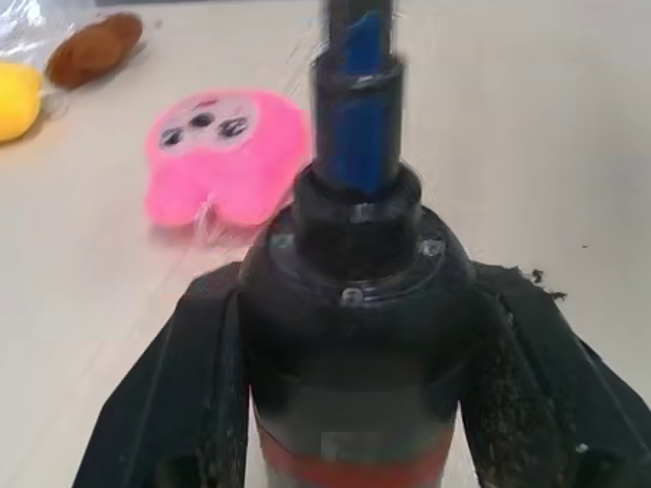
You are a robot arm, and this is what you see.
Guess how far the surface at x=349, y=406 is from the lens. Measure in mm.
75 mm.
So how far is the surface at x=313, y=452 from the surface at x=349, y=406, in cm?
1.3 cm.
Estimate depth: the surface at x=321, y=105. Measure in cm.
6.7 cm.
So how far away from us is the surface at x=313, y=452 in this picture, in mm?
83 mm.
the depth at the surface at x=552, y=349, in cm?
6.9 cm.
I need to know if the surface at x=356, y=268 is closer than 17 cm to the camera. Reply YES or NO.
YES.
